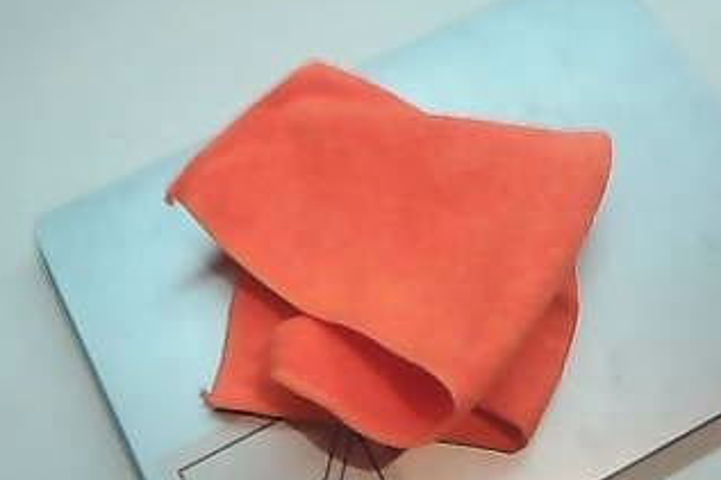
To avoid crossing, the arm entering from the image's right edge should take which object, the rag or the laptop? the laptop
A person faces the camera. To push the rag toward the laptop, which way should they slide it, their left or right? left
